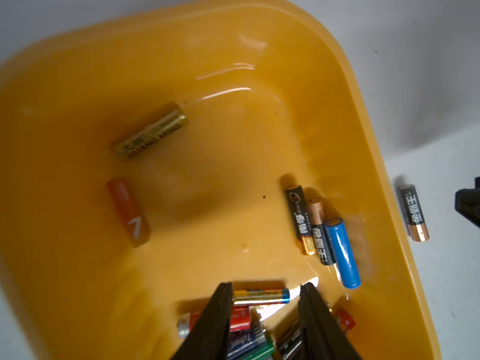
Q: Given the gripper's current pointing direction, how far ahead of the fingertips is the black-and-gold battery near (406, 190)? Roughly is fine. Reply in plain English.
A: Counting only the direction the gripper points, the black-and-gold battery near (406, 190) is ahead of the jaw tips by 9 centimeters.
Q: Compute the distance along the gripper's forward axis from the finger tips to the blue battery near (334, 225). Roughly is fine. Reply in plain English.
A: Along where the gripper points, the separation between its tips and the blue battery near (334, 225) is 5 centimeters.
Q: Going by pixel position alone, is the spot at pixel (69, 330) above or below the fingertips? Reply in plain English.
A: In the image, the spot at pixel (69, 330) is below the fingertips.
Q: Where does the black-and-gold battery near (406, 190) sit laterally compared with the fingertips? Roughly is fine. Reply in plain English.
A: The left/right displacement of the black-and-gold battery near (406, 190) relative to the tool tip is 13 centimeters right.
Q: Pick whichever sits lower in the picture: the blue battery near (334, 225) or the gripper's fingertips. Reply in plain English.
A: The gripper's fingertips are lower in the picture.
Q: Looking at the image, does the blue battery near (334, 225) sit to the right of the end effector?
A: Yes
